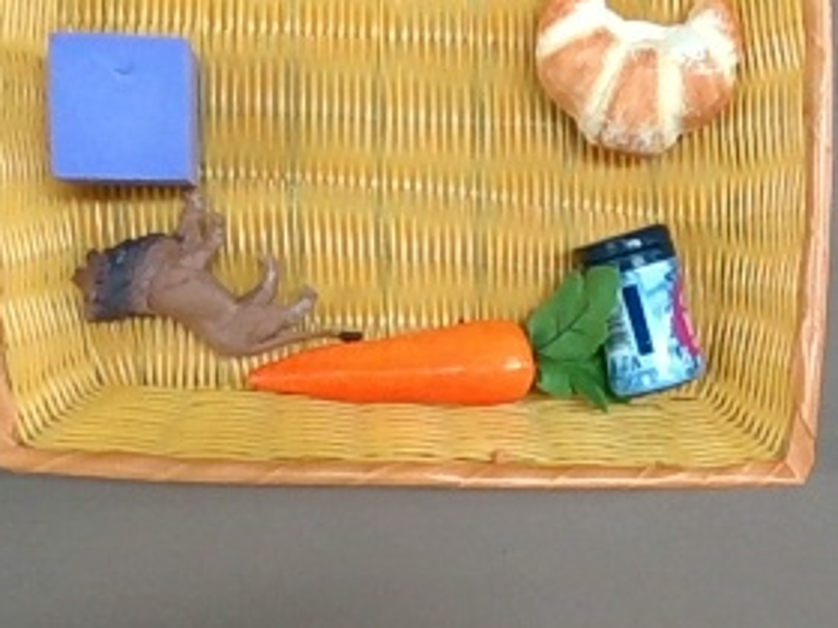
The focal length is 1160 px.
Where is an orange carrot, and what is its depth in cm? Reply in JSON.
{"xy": [471, 363], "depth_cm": 57.3}
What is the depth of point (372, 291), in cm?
59.4
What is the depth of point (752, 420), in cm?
59.2
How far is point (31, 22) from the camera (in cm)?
53.2
